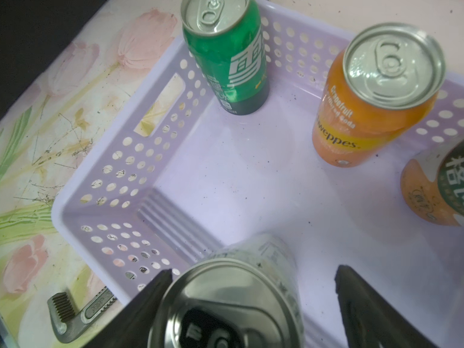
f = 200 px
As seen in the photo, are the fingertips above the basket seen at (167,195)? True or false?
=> false
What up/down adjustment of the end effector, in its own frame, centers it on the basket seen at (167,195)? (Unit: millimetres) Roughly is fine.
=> down by 53
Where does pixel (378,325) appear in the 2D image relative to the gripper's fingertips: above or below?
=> below
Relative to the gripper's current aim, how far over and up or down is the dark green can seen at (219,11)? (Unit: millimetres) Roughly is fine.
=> left by 27 / up by 115
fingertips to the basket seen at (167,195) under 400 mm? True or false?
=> true
